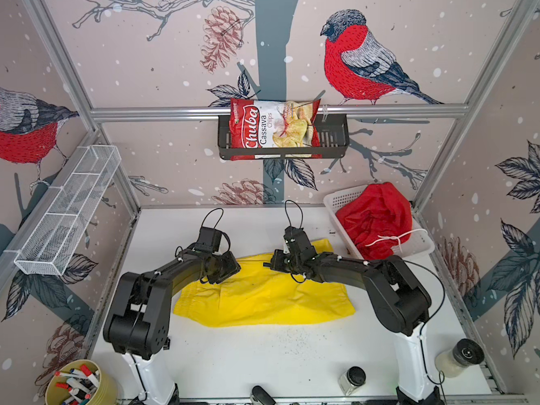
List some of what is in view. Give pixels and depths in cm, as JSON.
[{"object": "small black-lidded jar", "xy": [349, 381], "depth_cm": 71.7}, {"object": "white perforated plastic basket", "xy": [336, 199], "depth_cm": 115.4}]
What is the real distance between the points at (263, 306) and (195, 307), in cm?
21.0
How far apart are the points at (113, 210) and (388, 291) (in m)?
1.025
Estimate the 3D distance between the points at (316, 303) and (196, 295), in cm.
37.8
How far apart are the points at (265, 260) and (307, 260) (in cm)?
25.3
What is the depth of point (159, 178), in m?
1.190
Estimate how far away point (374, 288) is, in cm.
56.2
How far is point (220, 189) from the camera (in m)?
1.240
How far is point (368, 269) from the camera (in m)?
0.602
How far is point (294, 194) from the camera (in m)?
1.259
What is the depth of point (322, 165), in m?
1.168
